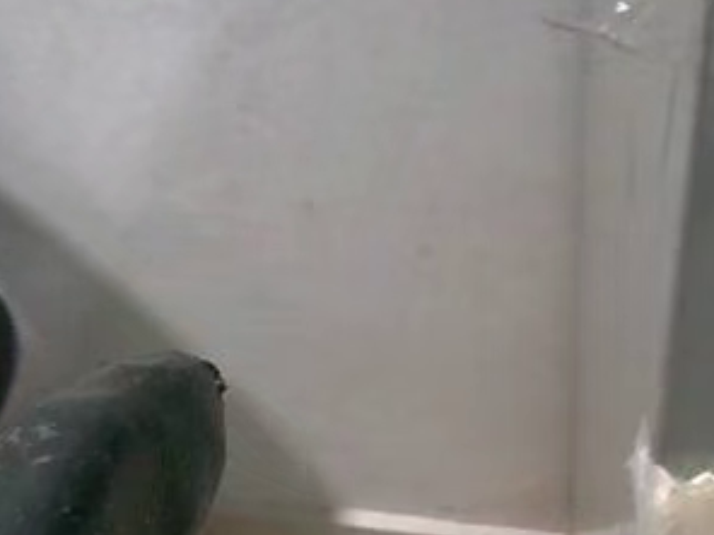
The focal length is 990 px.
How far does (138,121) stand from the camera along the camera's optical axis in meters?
0.786

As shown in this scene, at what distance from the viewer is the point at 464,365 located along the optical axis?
2.723 ft

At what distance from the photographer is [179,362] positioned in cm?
9.8

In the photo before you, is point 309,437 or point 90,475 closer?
point 90,475

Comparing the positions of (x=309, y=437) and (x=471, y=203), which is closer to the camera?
(x=471, y=203)

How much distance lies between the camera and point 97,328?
36.06 inches

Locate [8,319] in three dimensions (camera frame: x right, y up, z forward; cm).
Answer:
(-24.1, -3.7, 70.4)

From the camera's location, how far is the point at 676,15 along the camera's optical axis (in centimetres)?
19.1

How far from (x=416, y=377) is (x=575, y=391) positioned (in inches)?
5.49

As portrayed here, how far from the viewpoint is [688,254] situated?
20.9cm

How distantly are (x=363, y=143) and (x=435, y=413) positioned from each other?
261 millimetres

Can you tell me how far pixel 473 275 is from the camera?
786mm

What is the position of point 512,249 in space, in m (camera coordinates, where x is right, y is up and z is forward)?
(0.123, 0.014, 0.764)

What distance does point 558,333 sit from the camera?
792 millimetres

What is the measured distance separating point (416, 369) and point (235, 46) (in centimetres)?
30.7

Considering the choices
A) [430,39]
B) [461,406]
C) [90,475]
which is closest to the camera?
[90,475]

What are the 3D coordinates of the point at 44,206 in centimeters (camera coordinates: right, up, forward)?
(-26.2, 5.0, 86.1)

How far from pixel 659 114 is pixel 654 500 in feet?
0.347

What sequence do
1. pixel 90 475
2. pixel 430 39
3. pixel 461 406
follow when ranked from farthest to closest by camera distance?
pixel 461 406
pixel 430 39
pixel 90 475

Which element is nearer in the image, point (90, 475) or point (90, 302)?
point (90, 475)

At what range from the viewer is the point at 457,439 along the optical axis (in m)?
0.871

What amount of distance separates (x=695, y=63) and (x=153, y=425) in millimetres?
143

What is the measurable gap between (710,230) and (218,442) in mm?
139
